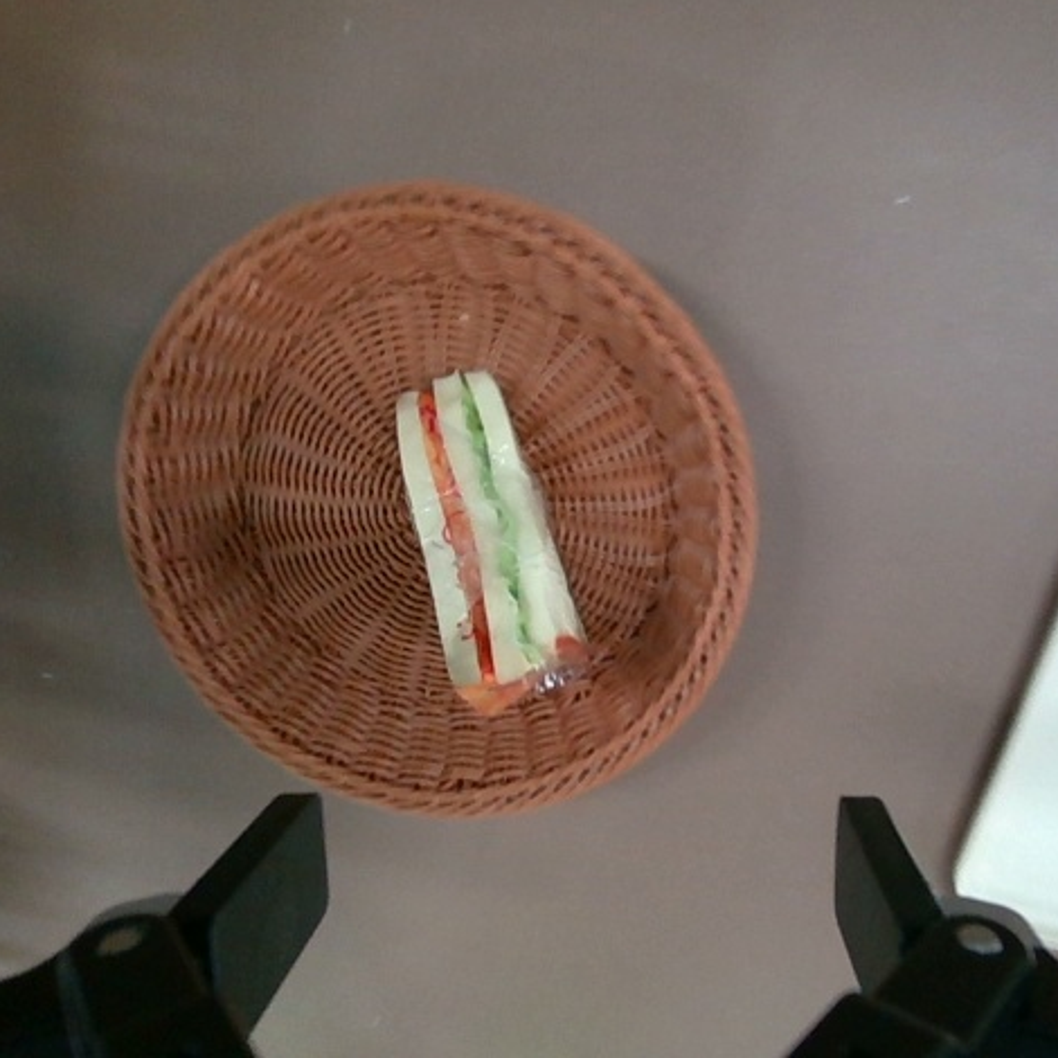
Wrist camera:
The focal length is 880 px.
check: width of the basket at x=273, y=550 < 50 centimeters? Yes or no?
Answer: yes
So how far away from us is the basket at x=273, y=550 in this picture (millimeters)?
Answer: 450
